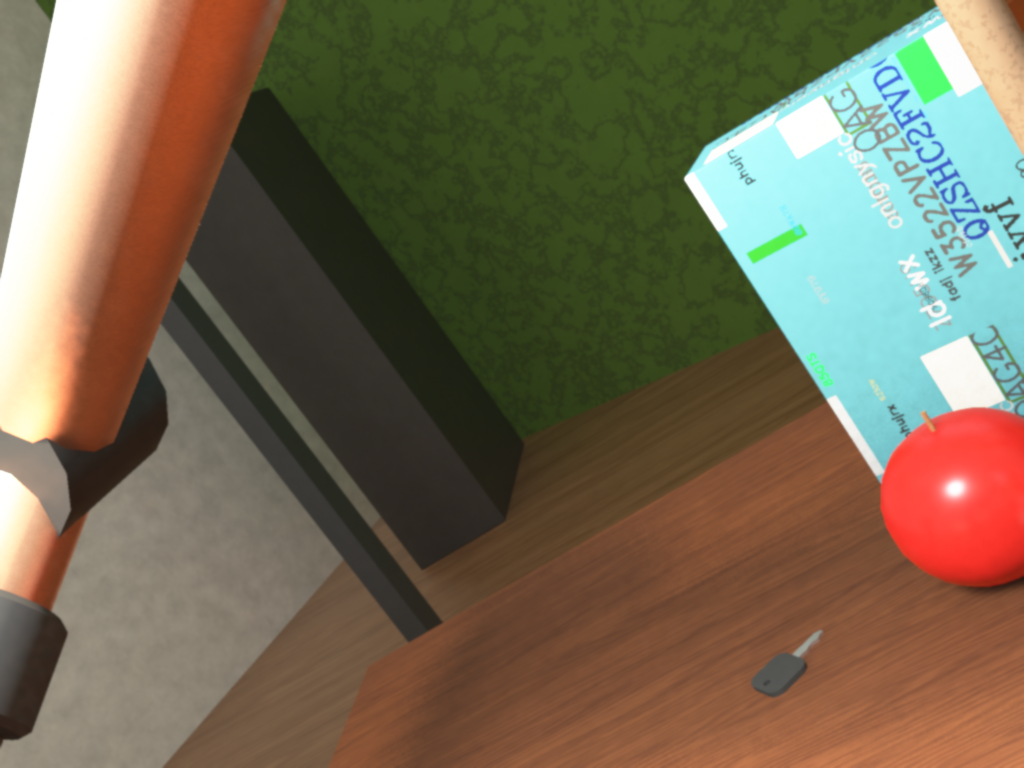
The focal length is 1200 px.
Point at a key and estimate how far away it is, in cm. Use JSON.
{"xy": [784, 669], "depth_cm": 60.0}
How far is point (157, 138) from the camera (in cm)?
31.2
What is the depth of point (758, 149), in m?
0.623
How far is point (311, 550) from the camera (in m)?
4.000
